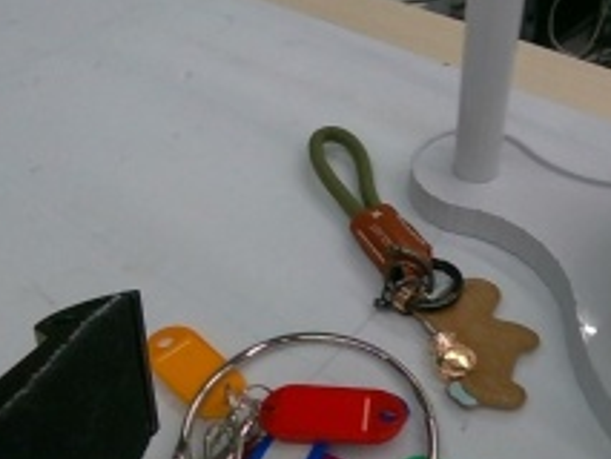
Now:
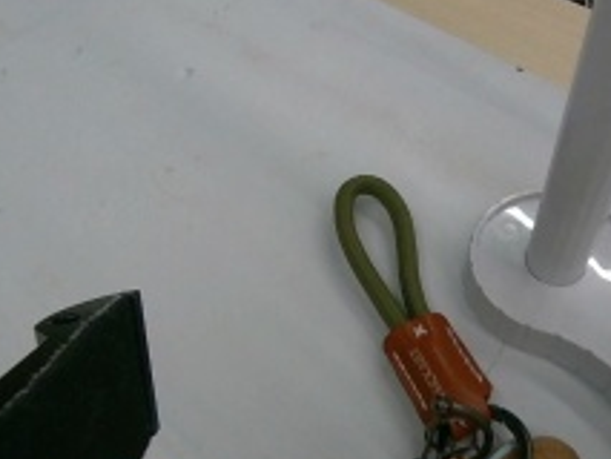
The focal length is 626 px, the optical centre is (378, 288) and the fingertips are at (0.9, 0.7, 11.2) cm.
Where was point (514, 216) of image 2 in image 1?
[443, 144]
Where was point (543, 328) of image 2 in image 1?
[468, 206]
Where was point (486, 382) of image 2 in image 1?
[427, 245]
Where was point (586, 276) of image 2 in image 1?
[498, 177]
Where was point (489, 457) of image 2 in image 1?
[432, 290]
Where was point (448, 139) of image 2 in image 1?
[393, 107]
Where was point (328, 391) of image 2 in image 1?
[306, 263]
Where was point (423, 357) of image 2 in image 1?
[380, 228]
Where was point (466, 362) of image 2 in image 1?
[412, 234]
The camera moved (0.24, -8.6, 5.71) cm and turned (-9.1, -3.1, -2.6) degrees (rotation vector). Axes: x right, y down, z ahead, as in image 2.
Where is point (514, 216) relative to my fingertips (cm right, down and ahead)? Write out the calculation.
Same point in image 1: (443, 144)
Lens distortion: small
With the camera's turn undone = (443, 144) rotated by (9.1, 3.1, 2.6) degrees = (491, 37)
Disparity in y = 37 - 216 = -179 px
Pixels from centre = 37 - 288 = -251 px
Depth = (focal length · move down - pixels from centre · move ahead) / disparity = (626 · (-8.6) - (-251) · 5.71) / (-179) = (-5383.6 - (-1433.21)) / (-179) = -3950.39 / (-179) = 22.1 cm
Right of the camera = (x - centre x) · depth / focal length = (514 - 378) · 22.1 / 626 = 4.8 cm
Down from the camera = (y - centre y) · depth / focal length = (216 - 288) · 22.1 / 626 = -2.5 cm
From the fingertips = (right, down, depth) - fingertips = (4.8, -2.5, 22.1) - (0.9, 0.7, 11.2) = (3.9, -3.2, 10.9) cm
Would closing now pinch that exact spot? no
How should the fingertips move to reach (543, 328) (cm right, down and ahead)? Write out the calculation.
Same point in image 1: (468, 206)
Lens distortion: small
With the camera's turn undone = (468, 206) rotated by (9.1, 3.1, 2.6) degrees = (513, 106)
Disparity in y = 106 - 328 = -222 px
Pixels from centre = 106 - 288 = -182 px
Depth = (focal length · move down - pixels from centre · move ahead) / disparity = (626 · (-8.6) - (-182) · 5.71) / (-222) = (-5383.6 - (-1039.22)) / (-222) = -4344.38 / (-222) = 19.6 cm
Right of the camera = (x - centre x) · depth / focal length = (543 - 378) · 19.6 / 626 = 5.2 cm
Down from the camera = (y - centre y) · depth / focal length = (328 - 288) · 19.6 / 626 = 1.3 cm
From the fingertips = (right, down, depth) - fingertips = (5.2, 1.3, 19.6) - (0.9, 0.7, 11.2) = (4.3, 0.6, 8.4) cm
Would closing now pinch that exact spot? no
